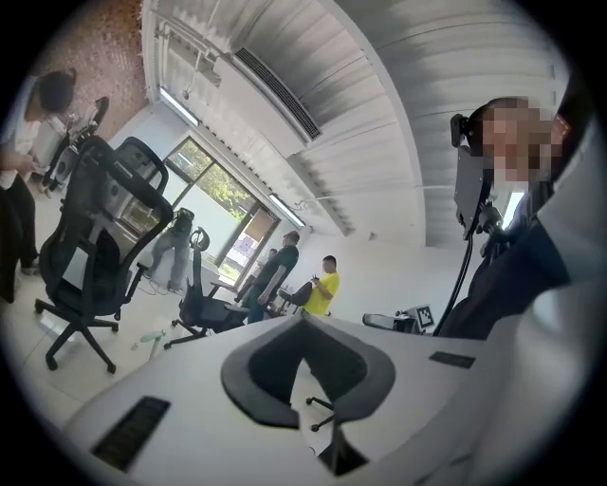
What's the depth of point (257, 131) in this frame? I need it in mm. That's 2735 millimetres.
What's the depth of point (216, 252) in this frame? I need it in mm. That's 5050 millimetres.
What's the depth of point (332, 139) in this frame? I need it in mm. That's 2482 millimetres.
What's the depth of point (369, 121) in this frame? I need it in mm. That's 1839 millimetres.
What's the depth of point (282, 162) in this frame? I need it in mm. That's 3852 millimetres.
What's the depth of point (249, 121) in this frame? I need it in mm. That's 2514 millimetres.
